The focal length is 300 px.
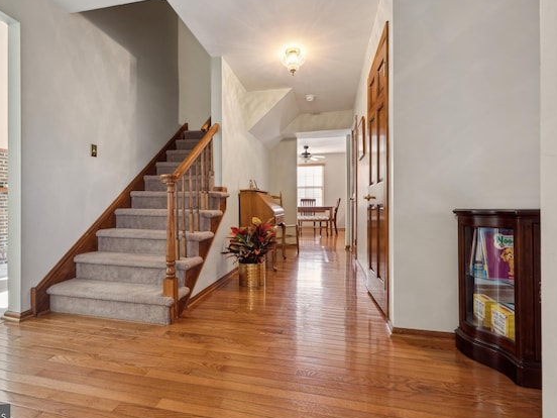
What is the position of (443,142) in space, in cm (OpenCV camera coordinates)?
(102, -41, 191)

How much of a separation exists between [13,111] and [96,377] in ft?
6.51

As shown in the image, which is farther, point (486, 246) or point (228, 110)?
point (228, 110)

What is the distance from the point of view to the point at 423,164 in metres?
1.93

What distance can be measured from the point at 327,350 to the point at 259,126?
11.9 ft

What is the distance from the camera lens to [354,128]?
16.1ft

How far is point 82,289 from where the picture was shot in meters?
2.31

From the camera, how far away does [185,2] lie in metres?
2.44

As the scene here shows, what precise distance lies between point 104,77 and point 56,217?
1527 mm

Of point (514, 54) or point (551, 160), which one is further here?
point (514, 54)

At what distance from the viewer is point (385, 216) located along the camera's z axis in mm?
2158

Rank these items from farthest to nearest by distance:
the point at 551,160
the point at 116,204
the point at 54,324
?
the point at 116,204
the point at 54,324
the point at 551,160

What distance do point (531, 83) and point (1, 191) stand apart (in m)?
6.39

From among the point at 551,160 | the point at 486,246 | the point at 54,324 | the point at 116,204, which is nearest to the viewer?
the point at 551,160

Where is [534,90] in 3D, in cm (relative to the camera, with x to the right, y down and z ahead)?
(146, -68, 178)

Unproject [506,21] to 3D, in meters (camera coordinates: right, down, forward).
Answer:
(1.32, -1.09, 1.81)

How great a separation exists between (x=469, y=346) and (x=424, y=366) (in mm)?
316

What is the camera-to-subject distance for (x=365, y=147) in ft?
10.9

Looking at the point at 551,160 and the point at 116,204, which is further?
the point at 116,204

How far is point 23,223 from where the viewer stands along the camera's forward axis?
2137mm

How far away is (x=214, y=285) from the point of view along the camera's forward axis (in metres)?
3.03

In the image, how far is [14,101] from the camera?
2093 mm

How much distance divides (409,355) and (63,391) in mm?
1798
